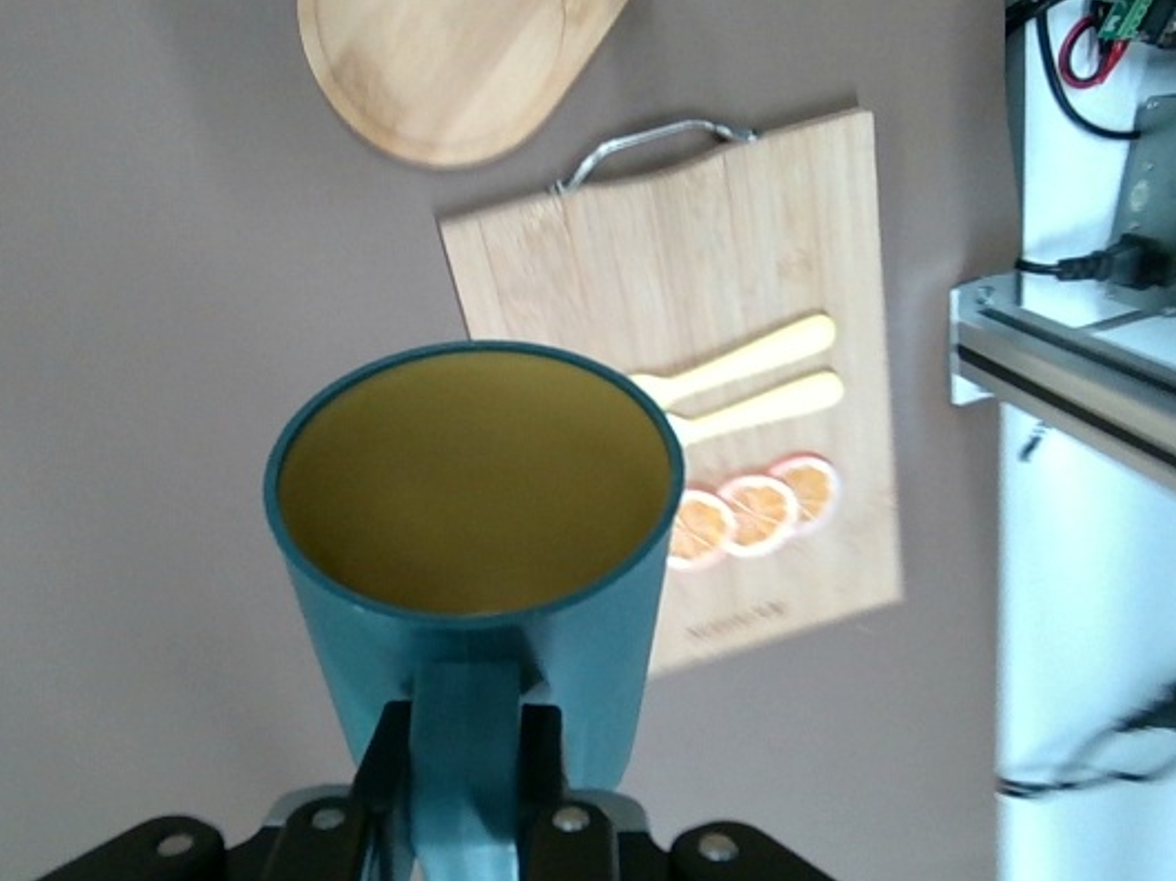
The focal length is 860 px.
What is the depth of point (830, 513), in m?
0.56
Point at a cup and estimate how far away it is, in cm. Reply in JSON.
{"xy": [475, 495], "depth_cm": 22.0}
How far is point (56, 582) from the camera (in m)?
0.52
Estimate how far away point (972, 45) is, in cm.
46.2
